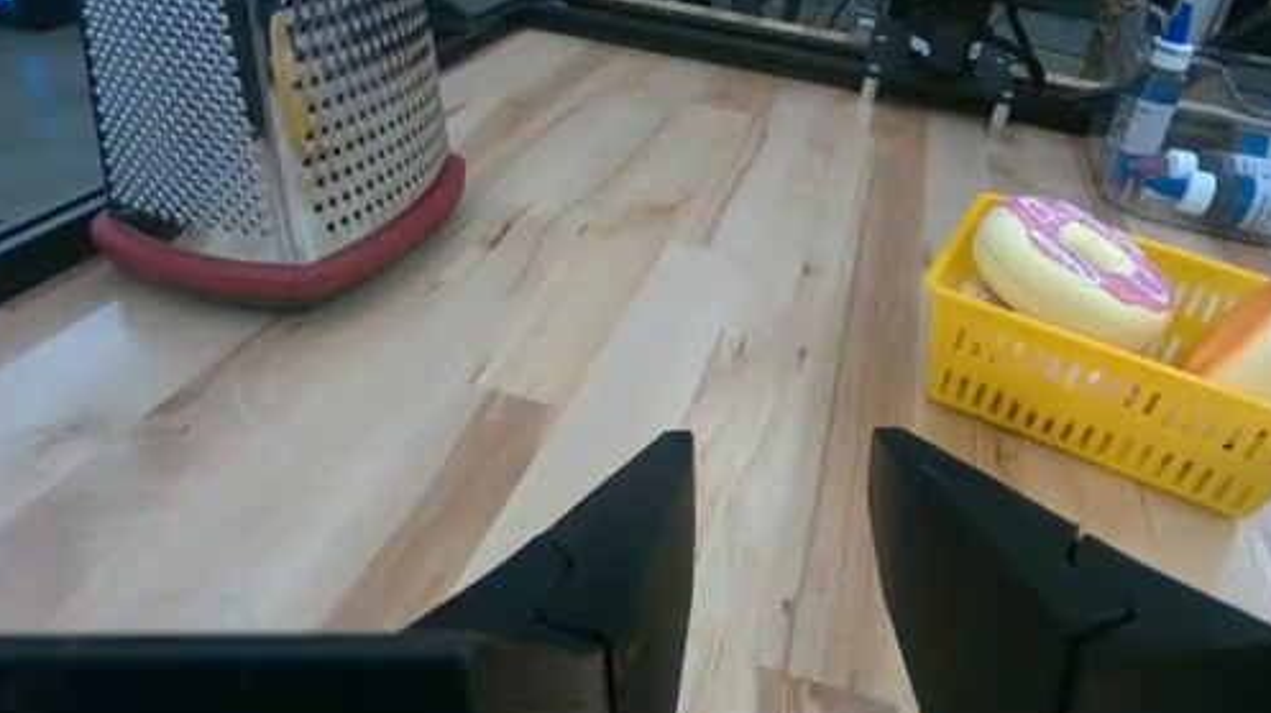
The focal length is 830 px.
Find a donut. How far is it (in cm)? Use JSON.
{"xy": [1070, 269], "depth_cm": 31.8}
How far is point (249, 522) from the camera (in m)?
0.253
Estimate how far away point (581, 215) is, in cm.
44.8
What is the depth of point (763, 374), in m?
0.351
